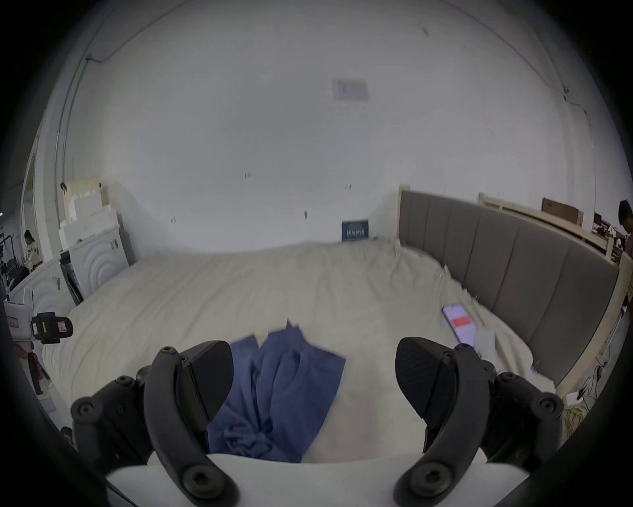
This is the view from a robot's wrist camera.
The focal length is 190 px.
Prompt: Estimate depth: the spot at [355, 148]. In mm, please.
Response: Depth: 1004 mm.

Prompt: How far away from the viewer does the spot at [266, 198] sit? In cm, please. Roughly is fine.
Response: 109 cm.

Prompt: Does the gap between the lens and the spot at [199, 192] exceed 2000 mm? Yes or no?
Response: no

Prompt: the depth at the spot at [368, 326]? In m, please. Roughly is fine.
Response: I'd say 0.47 m.

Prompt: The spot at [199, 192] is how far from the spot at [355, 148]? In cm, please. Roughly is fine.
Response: Somewhere around 104 cm.

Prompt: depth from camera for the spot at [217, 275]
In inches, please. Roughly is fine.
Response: Close to 32 in.

